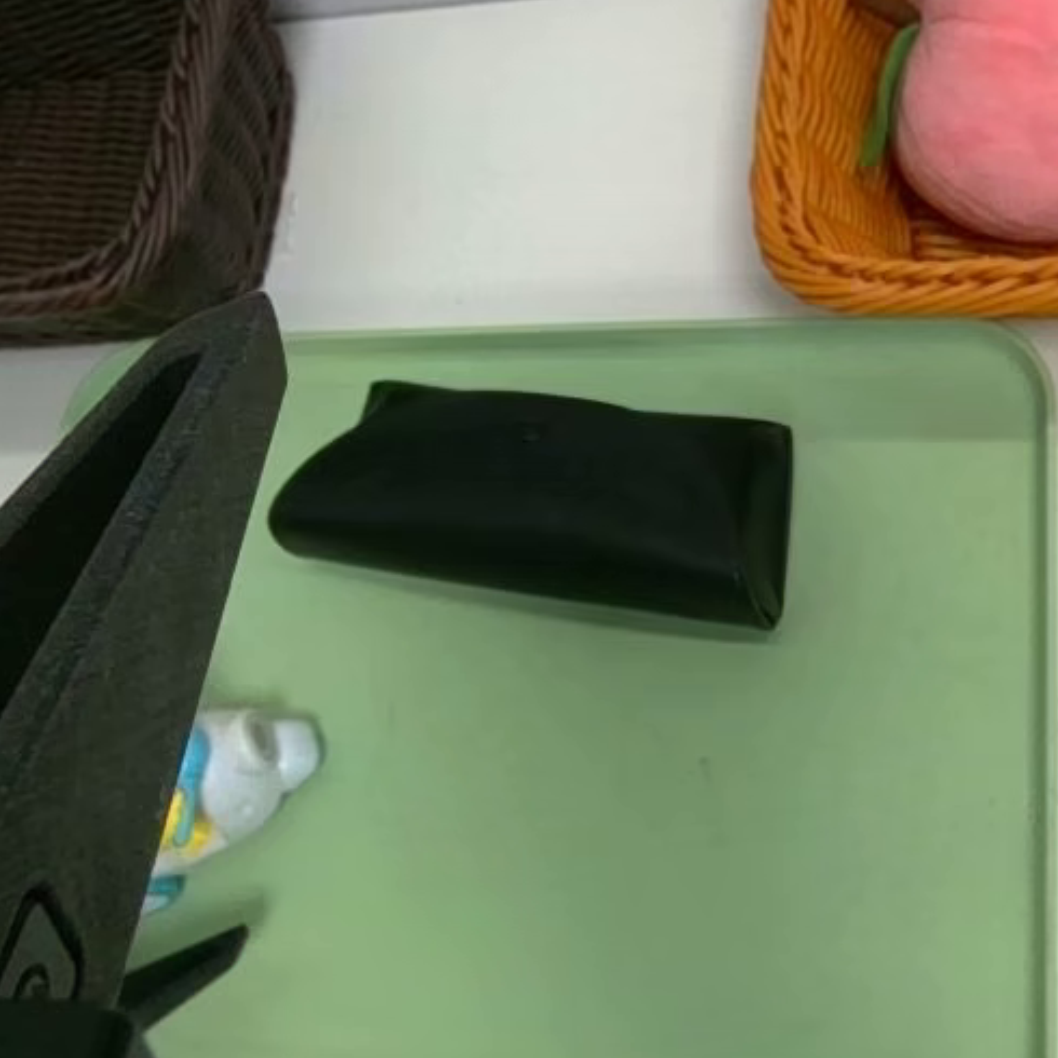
What is the length of the black pouch at its widest or tallest, whichever is longer? No need to be exact. Reply in plain English.
Answer: Somewhere around 17 centimeters.
Tell me if the black pouch would slide into a 16 centimeters opening without touching the sides.
Answer: Yes
